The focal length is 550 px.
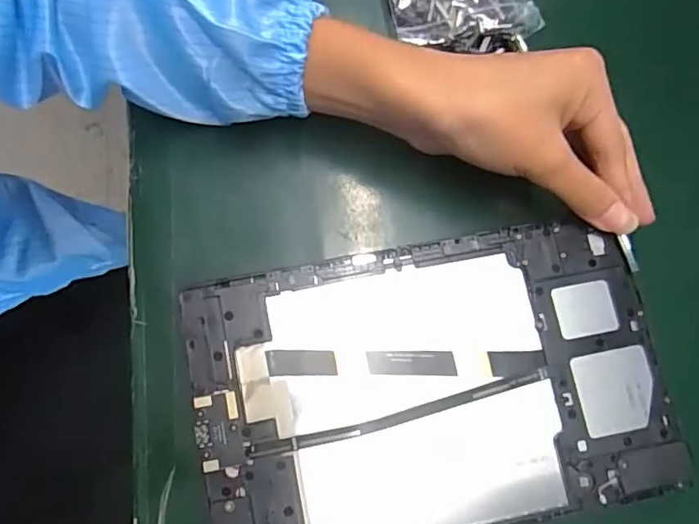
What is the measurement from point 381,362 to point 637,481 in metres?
0.140

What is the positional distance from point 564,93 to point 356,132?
11.4 centimetres

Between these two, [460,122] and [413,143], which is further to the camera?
[413,143]

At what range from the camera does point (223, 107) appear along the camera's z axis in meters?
0.297

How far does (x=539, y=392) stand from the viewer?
0.912 ft

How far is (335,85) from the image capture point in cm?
28.0

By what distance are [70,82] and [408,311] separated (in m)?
0.225

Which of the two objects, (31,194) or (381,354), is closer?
(381,354)

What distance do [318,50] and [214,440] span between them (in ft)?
0.653

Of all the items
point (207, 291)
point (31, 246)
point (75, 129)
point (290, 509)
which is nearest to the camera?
point (290, 509)

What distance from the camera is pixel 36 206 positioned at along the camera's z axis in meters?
0.422

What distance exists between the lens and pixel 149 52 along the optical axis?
0.940 ft

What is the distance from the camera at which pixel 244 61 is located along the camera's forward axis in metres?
0.270

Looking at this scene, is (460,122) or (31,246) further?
(31,246)

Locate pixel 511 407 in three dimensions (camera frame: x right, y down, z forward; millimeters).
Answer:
(83, 75, 275)

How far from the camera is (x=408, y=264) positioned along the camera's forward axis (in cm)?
29.3

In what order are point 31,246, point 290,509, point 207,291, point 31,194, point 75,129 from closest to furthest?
point 290,509
point 207,291
point 31,246
point 31,194
point 75,129

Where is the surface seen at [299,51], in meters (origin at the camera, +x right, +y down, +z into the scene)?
(-0.024, -0.103, 0.275)

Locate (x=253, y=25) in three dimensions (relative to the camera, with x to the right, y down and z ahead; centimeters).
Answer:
(-4.5, -11.1, 26.4)

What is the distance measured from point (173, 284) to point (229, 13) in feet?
0.475

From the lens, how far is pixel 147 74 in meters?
0.293

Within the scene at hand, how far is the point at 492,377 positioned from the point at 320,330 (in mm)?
92

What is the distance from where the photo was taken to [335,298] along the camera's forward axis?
11.28 inches
